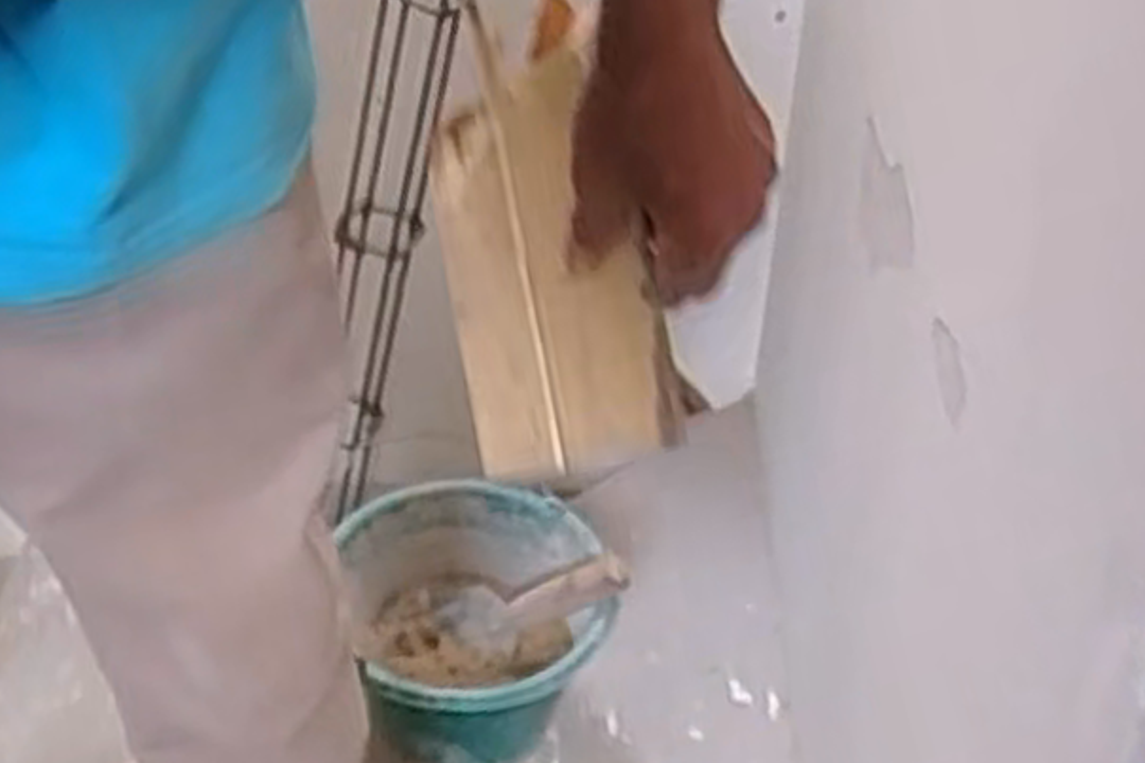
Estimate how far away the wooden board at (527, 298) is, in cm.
68.7
